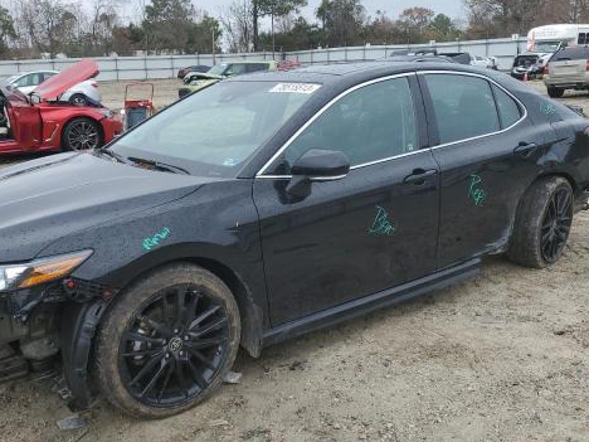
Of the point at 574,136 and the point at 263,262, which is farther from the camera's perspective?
the point at 574,136

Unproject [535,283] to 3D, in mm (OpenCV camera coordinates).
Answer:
(1735, 455, 4657)

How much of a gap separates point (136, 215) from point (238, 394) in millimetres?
1091

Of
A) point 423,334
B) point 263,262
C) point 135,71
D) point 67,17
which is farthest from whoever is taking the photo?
point 67,17

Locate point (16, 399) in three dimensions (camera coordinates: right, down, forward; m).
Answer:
(-1.43, 0.92, 3.14)

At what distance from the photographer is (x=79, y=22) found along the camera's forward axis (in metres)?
61.2

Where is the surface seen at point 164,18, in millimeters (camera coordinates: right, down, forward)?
(-13817, -21478, 65987)

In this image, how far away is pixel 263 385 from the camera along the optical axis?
10.8ft

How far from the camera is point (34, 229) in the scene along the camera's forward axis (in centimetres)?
263

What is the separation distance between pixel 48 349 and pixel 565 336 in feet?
9.59

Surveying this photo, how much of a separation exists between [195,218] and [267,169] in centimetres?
49

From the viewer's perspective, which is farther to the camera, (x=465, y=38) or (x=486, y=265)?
(x=465, y=38)

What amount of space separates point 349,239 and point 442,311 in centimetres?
113

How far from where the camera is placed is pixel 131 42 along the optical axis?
65.9m

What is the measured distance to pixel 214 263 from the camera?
3.03 metres

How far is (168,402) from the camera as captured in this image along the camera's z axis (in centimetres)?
295

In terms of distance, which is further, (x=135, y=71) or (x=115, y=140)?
(x=135, y=71)

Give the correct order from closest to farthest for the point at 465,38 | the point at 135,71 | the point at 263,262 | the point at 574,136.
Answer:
1. the point at 263,262
2. the point at 574,136
3. the point at 135,71
4. the point at 465,38

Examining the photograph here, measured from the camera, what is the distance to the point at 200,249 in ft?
9.54

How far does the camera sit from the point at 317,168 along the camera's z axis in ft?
10.1

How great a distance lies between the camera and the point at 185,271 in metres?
2.89

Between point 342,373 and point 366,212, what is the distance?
0.89 m

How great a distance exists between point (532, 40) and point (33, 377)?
117 ft
